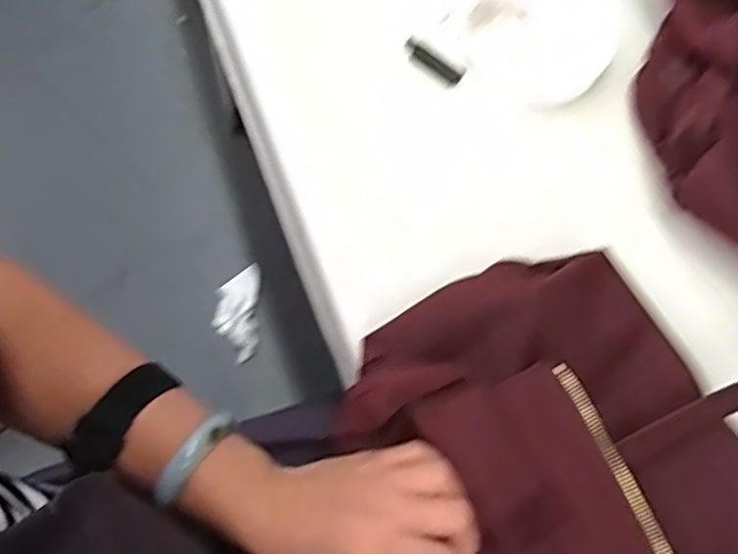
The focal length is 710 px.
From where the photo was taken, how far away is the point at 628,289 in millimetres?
438

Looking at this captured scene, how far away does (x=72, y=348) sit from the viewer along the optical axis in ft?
1.280

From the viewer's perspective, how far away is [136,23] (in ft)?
4.872

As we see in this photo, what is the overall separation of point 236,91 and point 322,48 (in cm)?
9.3

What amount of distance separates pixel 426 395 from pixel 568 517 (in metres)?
0.097

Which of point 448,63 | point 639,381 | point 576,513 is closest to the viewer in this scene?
point 576,513

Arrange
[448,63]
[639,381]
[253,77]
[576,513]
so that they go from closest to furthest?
1. [576,513]
2. [639,381]
3. [448,63]
4. [253,77]

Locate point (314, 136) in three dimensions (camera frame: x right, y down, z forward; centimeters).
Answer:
(-4.3, -11.1, 55.6)

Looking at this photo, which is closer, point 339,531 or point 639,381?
point 339,531

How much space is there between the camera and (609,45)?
0.536 meters

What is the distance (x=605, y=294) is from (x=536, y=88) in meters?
0.179

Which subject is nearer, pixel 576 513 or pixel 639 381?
pixel 576 513

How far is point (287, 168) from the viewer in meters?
0.567

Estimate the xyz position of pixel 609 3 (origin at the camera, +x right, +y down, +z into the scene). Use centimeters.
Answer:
(18.9, -21.5, 55.6)

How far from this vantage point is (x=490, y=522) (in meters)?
0.379

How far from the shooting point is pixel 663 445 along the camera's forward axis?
1.314 feet

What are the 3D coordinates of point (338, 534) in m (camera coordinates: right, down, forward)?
(-0.016, 0.136, 0.372)

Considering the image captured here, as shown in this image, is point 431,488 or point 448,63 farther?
point 448,63

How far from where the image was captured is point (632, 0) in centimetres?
55.9

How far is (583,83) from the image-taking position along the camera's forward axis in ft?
1.728

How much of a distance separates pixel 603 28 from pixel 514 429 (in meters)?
0.336

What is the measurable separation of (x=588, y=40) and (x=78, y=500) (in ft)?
1.560

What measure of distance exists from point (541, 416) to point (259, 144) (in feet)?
1.102
